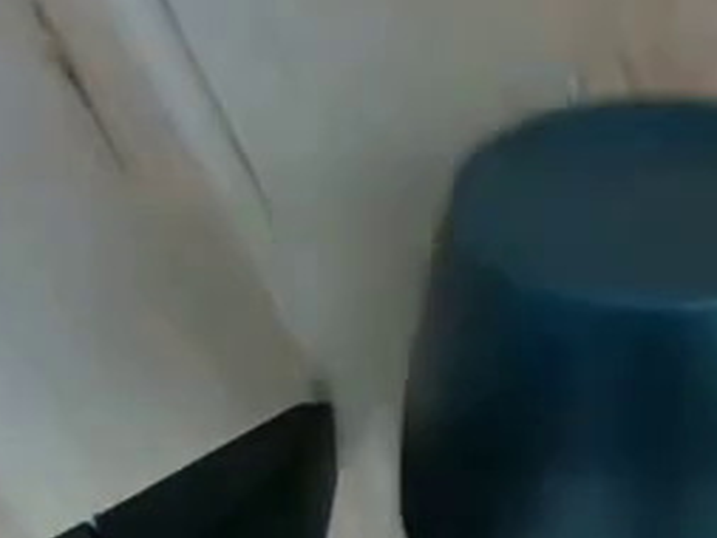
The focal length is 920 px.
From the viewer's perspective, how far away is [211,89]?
92 millimetres

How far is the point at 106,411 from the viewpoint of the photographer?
11.0 centimetres

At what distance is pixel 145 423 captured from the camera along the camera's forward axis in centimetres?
11.0

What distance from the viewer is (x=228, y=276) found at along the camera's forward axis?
0.101m

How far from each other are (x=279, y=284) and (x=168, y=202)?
14mm

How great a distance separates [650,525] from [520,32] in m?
0.046

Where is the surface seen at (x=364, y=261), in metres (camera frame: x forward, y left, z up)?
(0.097, -0.001, 0.001)

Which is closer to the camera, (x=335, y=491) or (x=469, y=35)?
(x=469, y=35)

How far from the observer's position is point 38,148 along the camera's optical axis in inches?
3.90

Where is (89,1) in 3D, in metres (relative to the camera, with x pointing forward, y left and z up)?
(0.092, 0.024, 0.025)

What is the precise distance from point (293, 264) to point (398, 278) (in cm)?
1.1

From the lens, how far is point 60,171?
0.327 feet

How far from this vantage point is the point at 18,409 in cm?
11.0

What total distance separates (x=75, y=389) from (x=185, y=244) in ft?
0.075

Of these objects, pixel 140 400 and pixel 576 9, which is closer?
pixel 576 9

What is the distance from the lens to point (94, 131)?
97 millimetres

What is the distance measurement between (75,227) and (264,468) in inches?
1.28

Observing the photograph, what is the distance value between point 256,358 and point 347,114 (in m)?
0.029

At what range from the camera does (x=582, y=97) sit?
0.282 ft

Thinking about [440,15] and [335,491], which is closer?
[440,15]

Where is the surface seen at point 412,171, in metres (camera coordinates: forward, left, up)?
(0.092, -0.006, 0.010)
